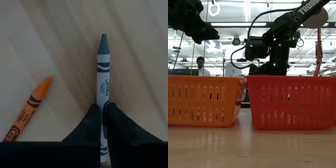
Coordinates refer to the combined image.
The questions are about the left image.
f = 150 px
What is the depth value of the orange paper-wrapped crayon at (27, 111)?
I'd say 10.8 centimeters.
Give the depth of the spot at pixel (63, 136) relative to the camera.
11.4 centimeters from the camera.
the depth at the spot at pixel (89, 104)?
Roughly 10.8 centimeters from the viewpoint.
